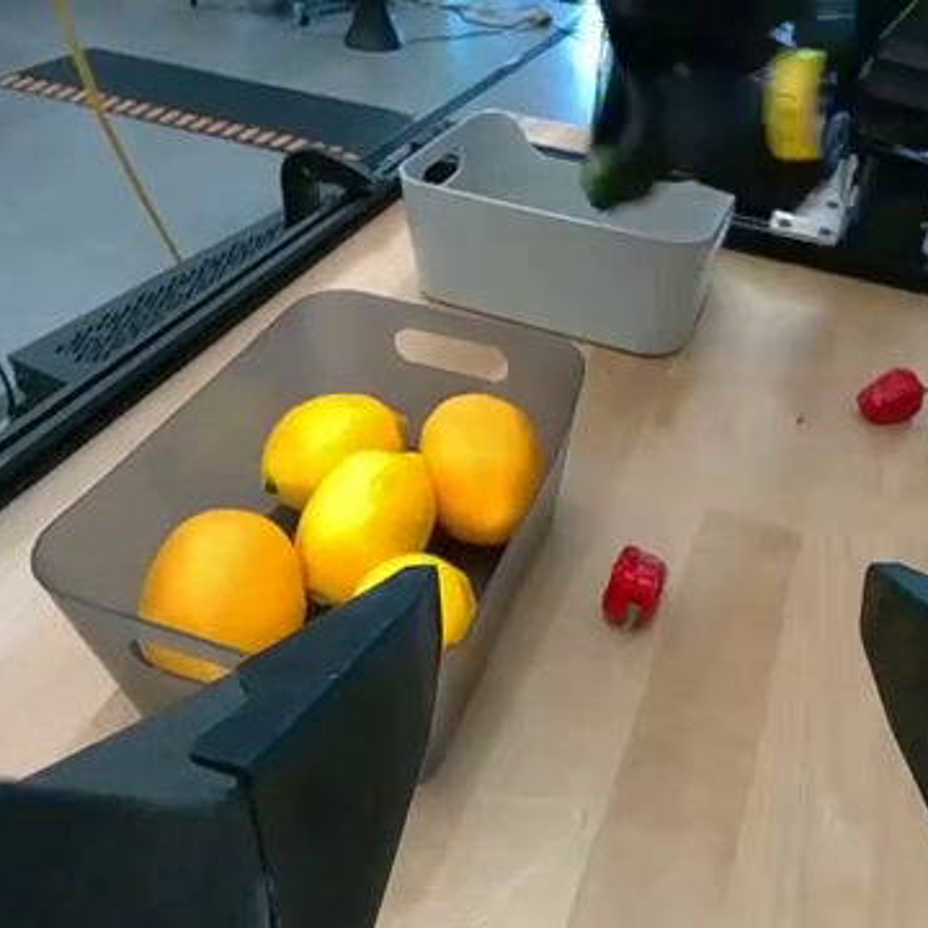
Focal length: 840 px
Operator: To centre the red pepper at (635, 583), which direction would be productive to pan, left or right?
Robot: right
Operator: On a mirror-reversed display of this view, which side of the red pepper at (635, 583) would the yellow lemon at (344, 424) show up on, left or right?
Robot: right
Operator: In the camera image, if the gripper moves a little to the left, is it moving away from or toward the yellow lemon?
Robot: toward
Operator: In a per-half count of items, which half's total, right or left, does the orange fruit at (222, 591) not add to?
Robot: right
Operator: To put the orange fruit at (222, 591) dead centre, is aiming the camera a bit more to the right the correct fix?
Robot: no
